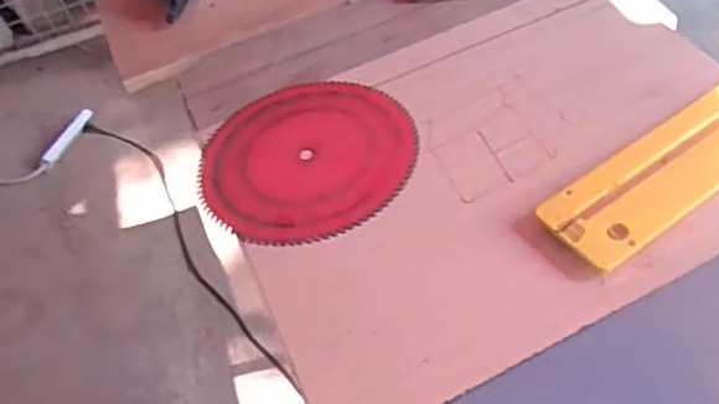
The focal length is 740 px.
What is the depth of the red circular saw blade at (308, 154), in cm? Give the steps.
Endpoints: (199, 165), (415, 165)
Real span ≈ 23.8 cm
Apparent span = 415 - 199 = 216 px
Depth = focal length * real span / apparent span = 740 * 23.8 / 216 = 81.5 cm
